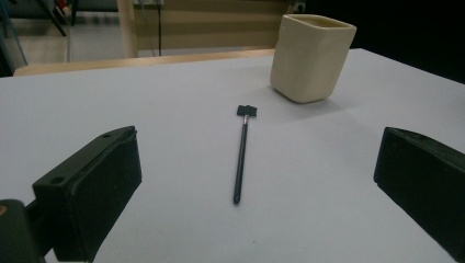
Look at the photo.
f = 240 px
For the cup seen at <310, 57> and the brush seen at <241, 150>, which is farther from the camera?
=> the cup
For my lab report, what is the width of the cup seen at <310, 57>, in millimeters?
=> 95 mm
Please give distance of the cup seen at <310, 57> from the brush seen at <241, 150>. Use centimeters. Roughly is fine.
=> 16 cm
